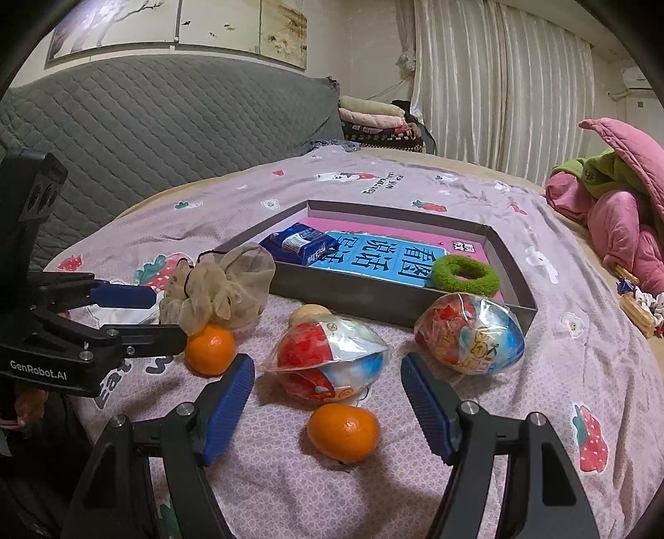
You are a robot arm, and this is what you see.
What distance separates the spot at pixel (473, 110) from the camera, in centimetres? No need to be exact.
about 177 cm
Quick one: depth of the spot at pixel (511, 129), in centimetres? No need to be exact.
about 169 cm
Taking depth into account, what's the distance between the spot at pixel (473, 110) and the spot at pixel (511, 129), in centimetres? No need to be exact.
about 44 cm
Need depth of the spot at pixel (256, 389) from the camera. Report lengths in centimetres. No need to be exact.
about 15 cm
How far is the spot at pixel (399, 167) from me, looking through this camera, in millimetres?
about 794 mm
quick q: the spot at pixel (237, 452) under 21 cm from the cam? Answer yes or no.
yes
